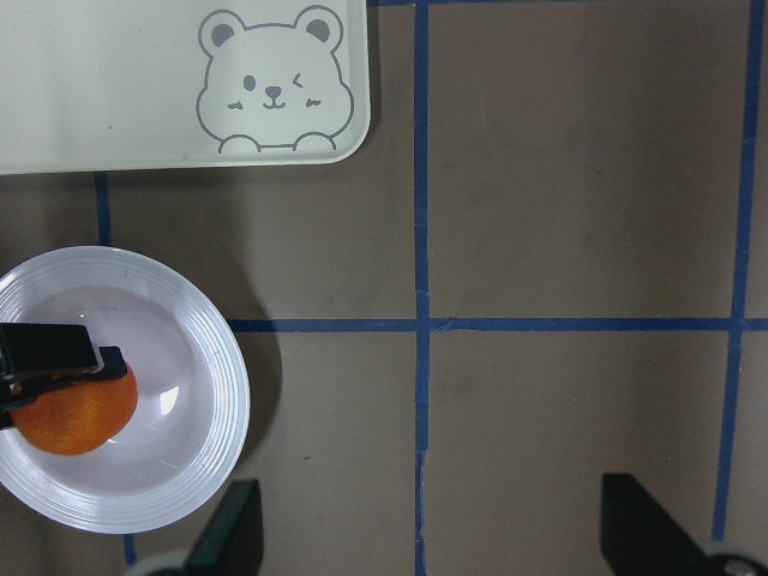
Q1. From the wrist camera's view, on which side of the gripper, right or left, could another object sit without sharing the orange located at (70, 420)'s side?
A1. Right

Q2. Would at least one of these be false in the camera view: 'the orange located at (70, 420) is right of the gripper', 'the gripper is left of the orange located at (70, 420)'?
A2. Yes

